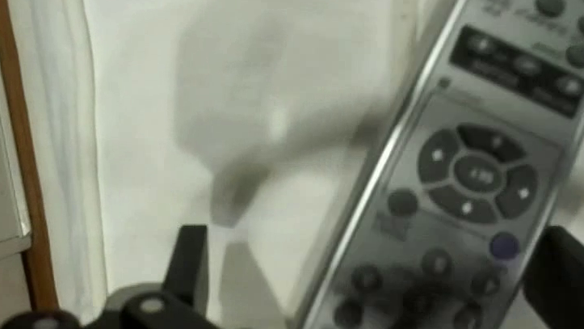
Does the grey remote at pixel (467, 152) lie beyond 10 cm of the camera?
yes
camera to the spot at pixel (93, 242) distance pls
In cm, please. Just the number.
20.9
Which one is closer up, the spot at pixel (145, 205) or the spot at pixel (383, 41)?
spot at pixel (383, 41)
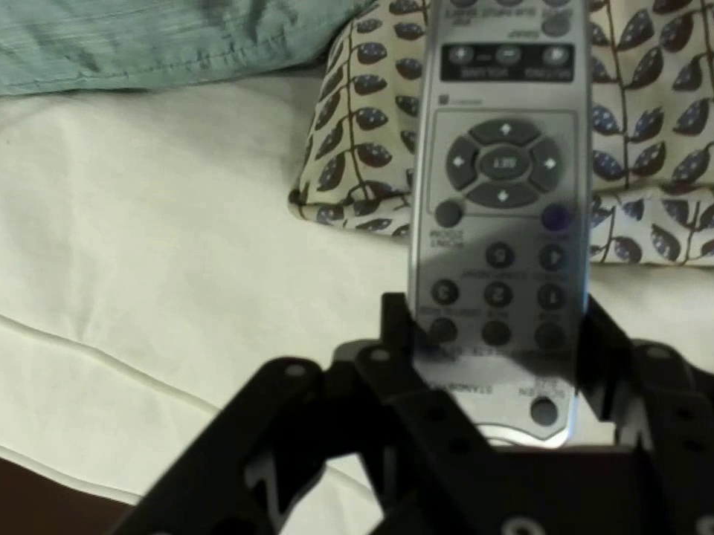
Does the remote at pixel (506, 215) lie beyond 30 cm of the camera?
no
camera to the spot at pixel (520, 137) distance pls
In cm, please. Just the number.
14.9
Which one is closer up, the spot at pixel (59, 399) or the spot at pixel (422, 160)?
spot at pixel (422, 160)
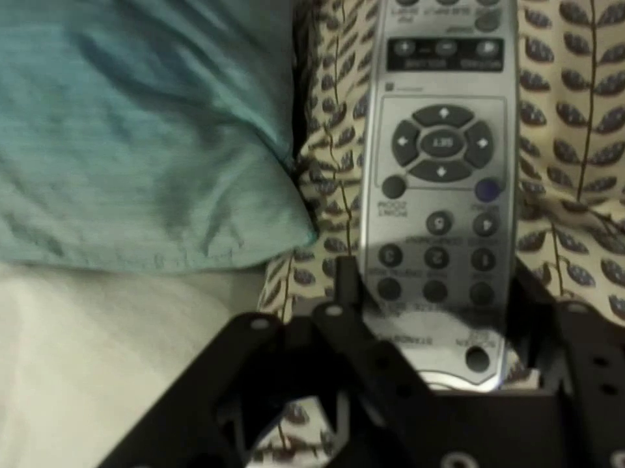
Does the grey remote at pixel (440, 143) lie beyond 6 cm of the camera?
yes
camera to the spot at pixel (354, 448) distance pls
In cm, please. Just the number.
8.3
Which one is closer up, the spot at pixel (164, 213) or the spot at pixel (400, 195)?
spot at pixel (400, 195)
